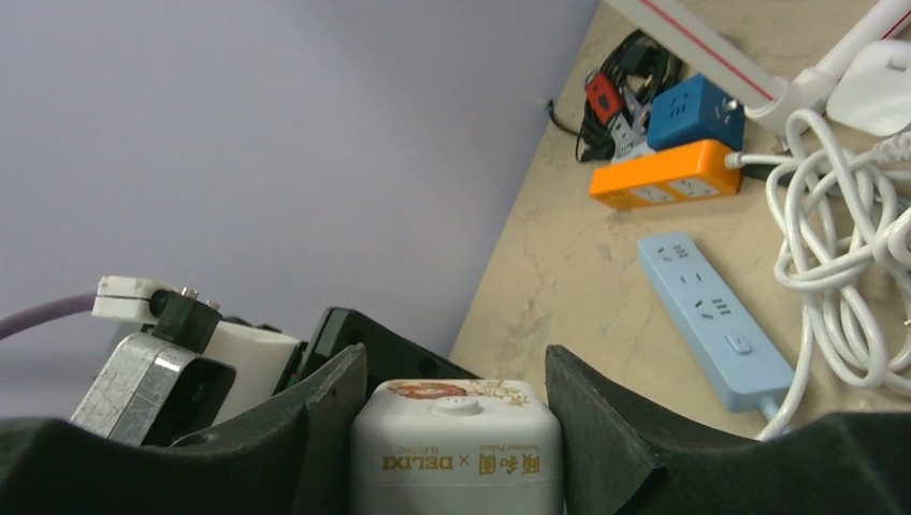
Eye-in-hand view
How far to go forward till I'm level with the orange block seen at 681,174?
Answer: 0.252m
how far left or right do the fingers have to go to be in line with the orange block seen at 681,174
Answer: right 0.192m
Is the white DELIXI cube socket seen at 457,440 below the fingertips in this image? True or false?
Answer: true
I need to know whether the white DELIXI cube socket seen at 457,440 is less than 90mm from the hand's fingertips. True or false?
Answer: true
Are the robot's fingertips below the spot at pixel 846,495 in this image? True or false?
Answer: false
